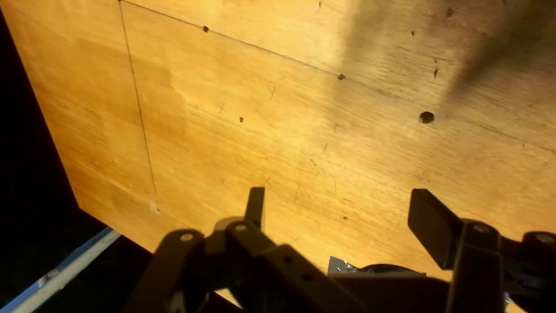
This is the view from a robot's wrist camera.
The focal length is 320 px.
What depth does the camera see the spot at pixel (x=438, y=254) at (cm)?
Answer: 13.6 cm
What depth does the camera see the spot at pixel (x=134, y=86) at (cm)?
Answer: 36.2 cm
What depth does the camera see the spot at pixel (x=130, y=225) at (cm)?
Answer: 58.9 cm
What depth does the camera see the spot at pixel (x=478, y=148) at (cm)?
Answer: 22.4 cm
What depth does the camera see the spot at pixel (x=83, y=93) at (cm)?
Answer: 42.0 cm
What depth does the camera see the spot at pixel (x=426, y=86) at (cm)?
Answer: 21.7 cm
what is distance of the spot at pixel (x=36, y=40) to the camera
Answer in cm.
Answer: 40.7 cm
